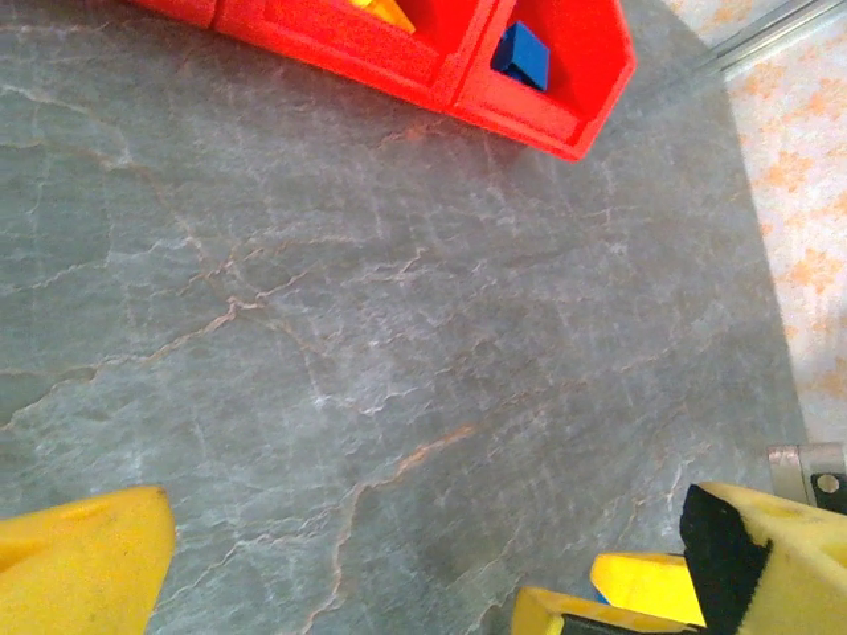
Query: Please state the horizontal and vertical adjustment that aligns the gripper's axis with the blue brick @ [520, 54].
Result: 5.9 cm right; 8.0 cm up
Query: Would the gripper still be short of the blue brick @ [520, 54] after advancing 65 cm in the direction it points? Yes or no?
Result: no
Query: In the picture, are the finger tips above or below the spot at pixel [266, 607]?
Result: above
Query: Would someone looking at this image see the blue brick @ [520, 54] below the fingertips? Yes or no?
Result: no
